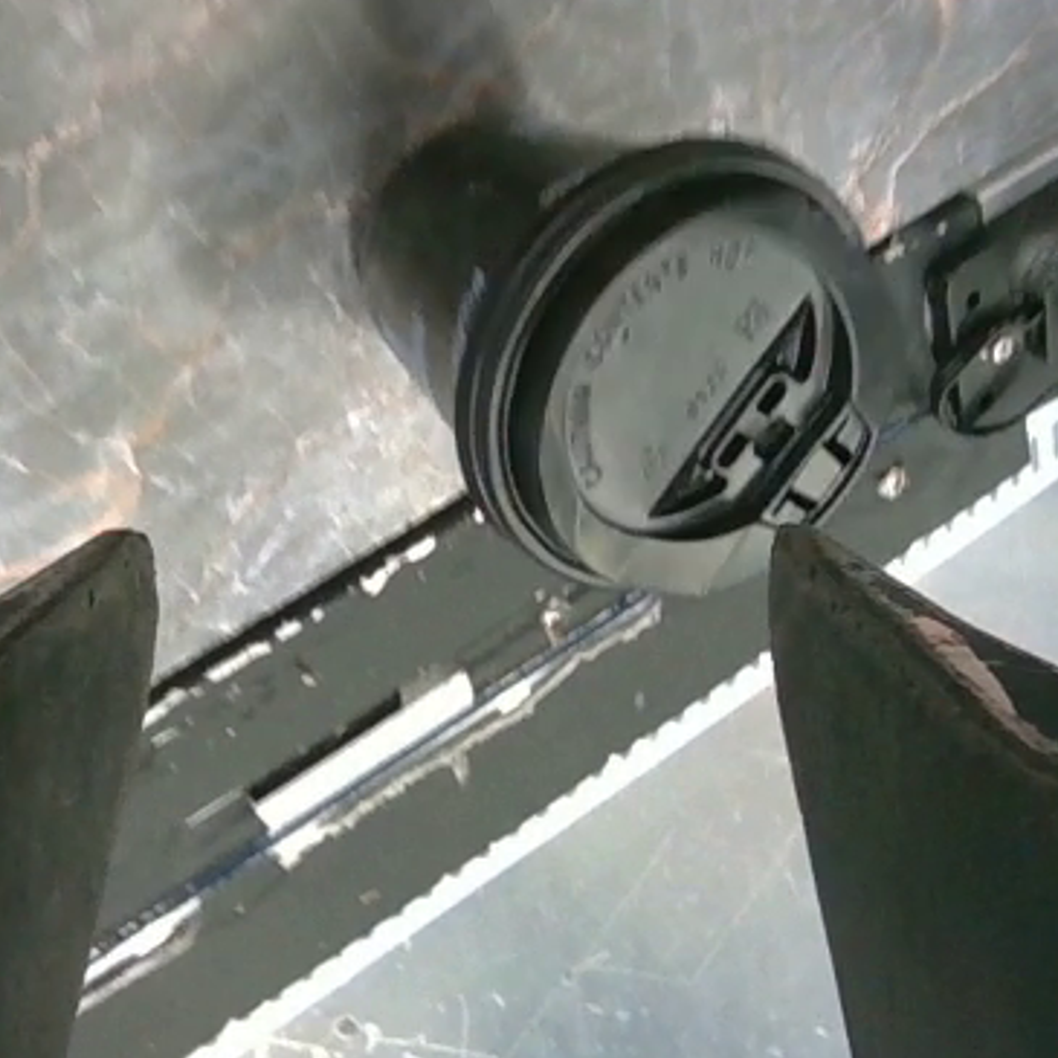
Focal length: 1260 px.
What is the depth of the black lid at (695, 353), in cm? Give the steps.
Actual size ≈ 8.3 cm
Endpoints: (589, 579), (784, 164)
Apparent size = √((784 - 589)² + (579 - 164)²) = 459 px
Depth = focal length × actual size / apparent size = 1260 × 8.3 / 459 = 22.8 cm
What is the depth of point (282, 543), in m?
0.32
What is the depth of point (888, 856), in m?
0.11
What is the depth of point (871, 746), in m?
0.11
